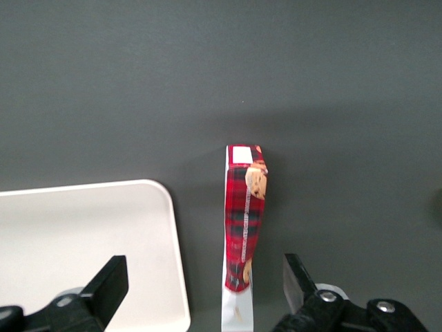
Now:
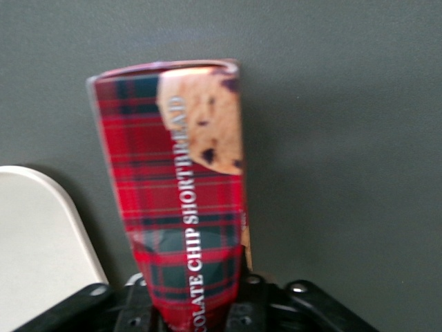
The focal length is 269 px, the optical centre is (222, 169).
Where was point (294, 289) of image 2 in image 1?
on the gripper
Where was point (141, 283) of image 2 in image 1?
on the gripper
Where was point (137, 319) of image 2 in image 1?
on the gripper
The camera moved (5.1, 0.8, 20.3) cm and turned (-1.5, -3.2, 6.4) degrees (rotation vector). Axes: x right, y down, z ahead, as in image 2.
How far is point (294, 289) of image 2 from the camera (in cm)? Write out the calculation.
In image 1: it moves with the camera, so can't triangulate
Estimated depth ≈ 10.6 cm
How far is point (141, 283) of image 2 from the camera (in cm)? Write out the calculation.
In image 1: it moves with the camera, so can't triangulate
Estimated depth ≈ 11.6 cm
